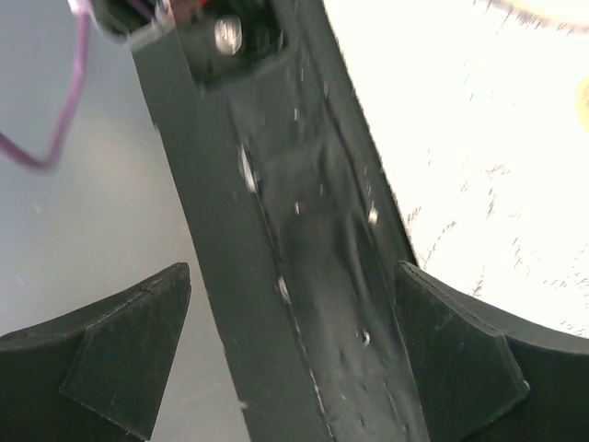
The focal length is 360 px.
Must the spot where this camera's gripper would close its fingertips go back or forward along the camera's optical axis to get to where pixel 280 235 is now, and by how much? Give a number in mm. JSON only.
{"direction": "forward", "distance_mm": 86}

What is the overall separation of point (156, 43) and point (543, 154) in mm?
262

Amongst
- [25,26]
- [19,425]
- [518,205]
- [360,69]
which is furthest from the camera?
[25,26]

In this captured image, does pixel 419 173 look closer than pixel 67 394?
No

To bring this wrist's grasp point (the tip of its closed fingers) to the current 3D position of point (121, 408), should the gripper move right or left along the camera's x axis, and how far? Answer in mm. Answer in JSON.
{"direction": "left", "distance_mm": 43}

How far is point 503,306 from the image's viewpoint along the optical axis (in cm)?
19.6

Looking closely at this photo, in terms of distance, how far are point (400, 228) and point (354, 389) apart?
0.10 metres

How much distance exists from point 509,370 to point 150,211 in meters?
0.25

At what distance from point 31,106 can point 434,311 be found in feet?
1.14

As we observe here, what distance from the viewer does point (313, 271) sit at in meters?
0.23

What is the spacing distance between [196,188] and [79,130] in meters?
0.12

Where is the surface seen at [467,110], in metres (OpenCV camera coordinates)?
(0.097, -0.064, 0.201)

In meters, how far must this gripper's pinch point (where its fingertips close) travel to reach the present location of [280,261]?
0.09

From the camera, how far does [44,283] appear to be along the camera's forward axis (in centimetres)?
29.5

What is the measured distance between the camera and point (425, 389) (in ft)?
0.37

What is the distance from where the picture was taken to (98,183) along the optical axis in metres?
0.28

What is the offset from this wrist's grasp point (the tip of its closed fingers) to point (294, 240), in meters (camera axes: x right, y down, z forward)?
(0.001, -0.009, 0.084)

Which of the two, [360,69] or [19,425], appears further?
[360,69]

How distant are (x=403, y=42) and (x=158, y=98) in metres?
0.17

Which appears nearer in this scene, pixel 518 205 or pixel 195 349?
pixel 518 205

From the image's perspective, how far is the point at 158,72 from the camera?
26.2cm

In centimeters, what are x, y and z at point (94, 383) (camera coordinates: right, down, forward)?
(-4.4, 3.5, 7.9)

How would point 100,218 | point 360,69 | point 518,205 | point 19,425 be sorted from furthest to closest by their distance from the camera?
1. point 100,218
2. point 360,69
3. point 518,205
4. point 19,425

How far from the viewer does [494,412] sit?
7.4cm

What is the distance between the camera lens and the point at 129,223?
0.885ft

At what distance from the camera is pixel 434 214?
20.7 centimetres

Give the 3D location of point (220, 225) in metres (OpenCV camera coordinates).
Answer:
(-0.051, 0.000, 0.247)
